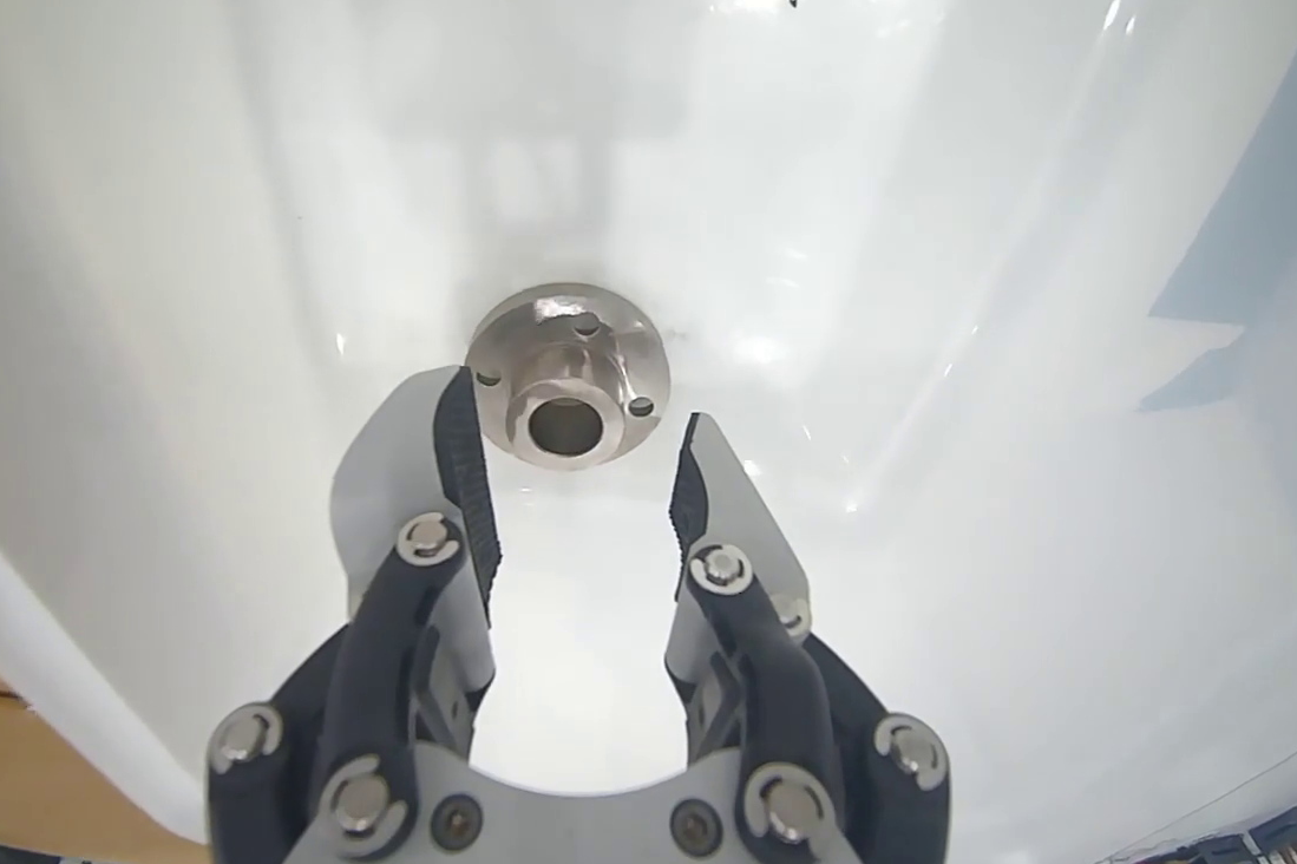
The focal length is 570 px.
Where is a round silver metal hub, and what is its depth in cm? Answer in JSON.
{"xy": [569, 378], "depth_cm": 13.3}
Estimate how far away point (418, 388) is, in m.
0.116
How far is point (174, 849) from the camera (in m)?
0.253
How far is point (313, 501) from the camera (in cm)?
19.0
